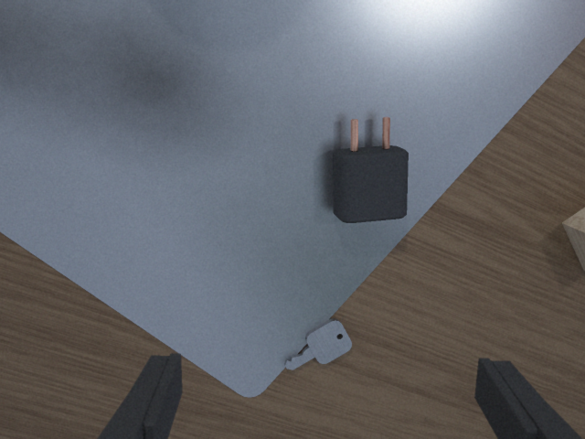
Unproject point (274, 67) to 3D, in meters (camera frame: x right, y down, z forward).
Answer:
(-0.010, -0.085, 0.333)

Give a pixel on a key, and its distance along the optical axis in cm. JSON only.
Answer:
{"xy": [323, 345], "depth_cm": 38.5}

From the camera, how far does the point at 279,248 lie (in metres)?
0.36

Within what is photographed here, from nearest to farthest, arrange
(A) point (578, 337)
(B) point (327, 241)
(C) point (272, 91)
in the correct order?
(C) point (272, 91) < (B) point (327, 241) < (A) point (578, 337)

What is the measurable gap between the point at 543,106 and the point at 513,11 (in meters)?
0.06

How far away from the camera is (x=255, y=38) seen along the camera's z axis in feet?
1.07

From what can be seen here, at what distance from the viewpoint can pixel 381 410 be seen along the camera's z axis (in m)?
0.41

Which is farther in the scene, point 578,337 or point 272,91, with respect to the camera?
point 578,337

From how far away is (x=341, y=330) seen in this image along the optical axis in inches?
15.17

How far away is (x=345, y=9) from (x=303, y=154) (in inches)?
3.29

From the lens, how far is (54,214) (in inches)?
12.98

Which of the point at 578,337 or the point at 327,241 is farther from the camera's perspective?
the point at 578,337

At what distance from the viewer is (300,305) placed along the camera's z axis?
378 millimetres

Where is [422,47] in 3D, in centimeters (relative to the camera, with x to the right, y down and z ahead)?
(7.6, -10.0, 34.8)

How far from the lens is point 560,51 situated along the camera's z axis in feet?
1.21

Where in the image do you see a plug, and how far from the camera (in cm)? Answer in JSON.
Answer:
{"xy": [370, 179], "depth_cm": 33.8}

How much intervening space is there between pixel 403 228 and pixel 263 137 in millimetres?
107

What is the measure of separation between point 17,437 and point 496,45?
1.233ft

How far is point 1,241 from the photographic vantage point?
32.8 cm
